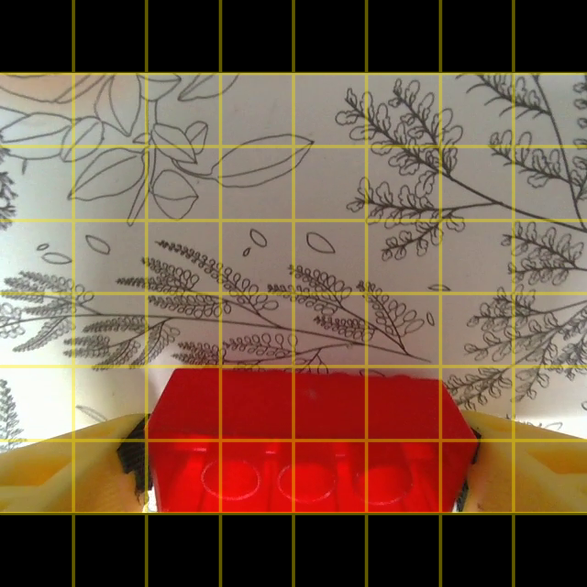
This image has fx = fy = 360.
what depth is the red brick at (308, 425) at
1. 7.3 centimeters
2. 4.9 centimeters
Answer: 1.
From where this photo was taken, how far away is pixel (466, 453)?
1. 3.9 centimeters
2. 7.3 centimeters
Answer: 2.
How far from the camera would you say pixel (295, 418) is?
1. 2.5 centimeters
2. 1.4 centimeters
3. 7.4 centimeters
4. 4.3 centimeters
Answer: 3.
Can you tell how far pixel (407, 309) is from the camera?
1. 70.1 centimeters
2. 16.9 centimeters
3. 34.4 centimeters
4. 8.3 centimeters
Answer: 4.
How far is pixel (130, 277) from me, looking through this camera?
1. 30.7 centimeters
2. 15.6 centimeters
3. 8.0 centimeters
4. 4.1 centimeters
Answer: 3.
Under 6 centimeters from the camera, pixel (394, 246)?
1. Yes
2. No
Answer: 2.
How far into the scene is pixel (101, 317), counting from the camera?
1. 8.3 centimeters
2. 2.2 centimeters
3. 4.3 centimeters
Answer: 1.
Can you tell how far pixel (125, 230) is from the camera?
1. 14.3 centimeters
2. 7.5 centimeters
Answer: 2.
